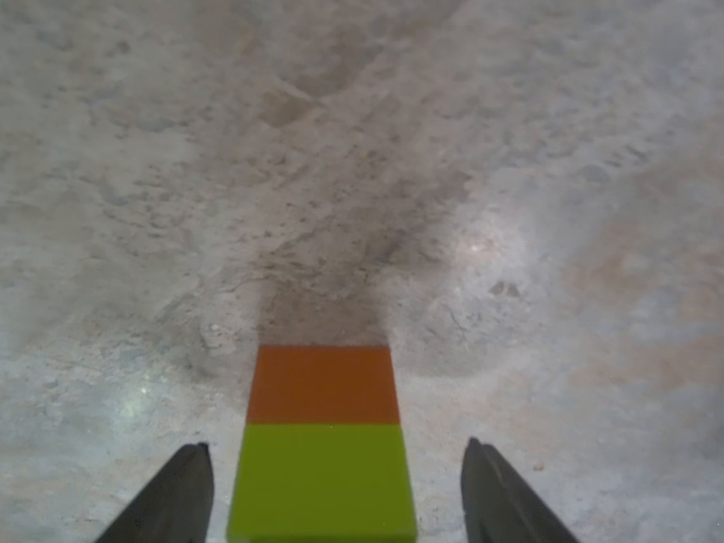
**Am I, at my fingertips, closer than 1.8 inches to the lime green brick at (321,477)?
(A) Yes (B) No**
(A)

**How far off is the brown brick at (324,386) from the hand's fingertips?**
19 millimeters

